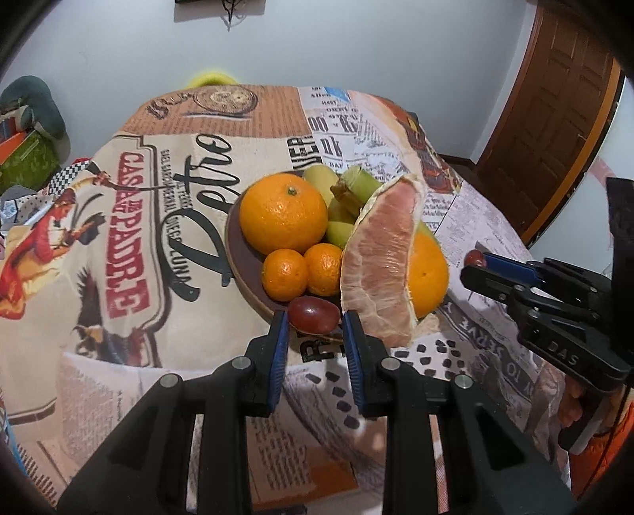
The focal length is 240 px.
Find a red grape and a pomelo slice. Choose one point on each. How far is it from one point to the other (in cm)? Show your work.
Red grape: pixel (313, 314), depth ~ 11.9 cm
Pomelo slice: pixel (382, 258), depth ~ 13.3 cm
Gap in the image plane ~ 4.7 cm
Depth gap = 13.3 - 11.9 = 1.4 cm
Straight-line distance = sqrt(gap in the image plane**2 + depth gap**2) = sqrt(4.7**2 + 1.4**2) = 4.9 cm
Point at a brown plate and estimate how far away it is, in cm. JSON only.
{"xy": [235, 253], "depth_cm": 16.7}
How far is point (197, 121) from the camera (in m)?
0.317
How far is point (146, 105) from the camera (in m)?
0.299
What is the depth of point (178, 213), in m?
0.205
